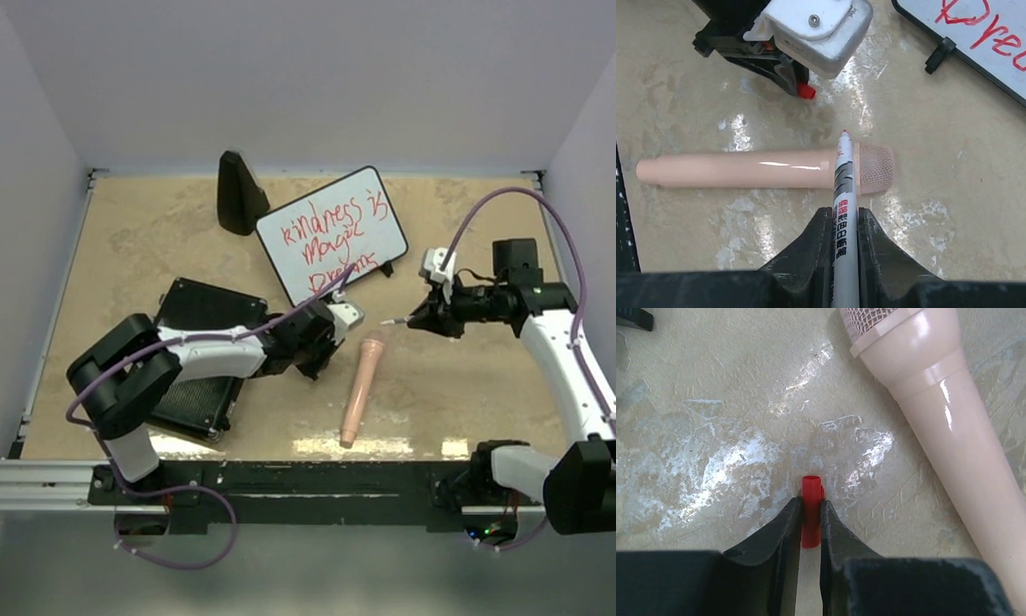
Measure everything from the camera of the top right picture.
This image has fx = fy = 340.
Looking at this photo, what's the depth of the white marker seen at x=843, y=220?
0.129 m
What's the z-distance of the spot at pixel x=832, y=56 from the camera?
0.172 m
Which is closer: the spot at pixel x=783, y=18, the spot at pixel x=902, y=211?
the spot at pixel x=783, y=18
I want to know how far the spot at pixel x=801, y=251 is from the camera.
0.093 m
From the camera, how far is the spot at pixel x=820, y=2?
0.168 m
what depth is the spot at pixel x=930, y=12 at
0.322 m
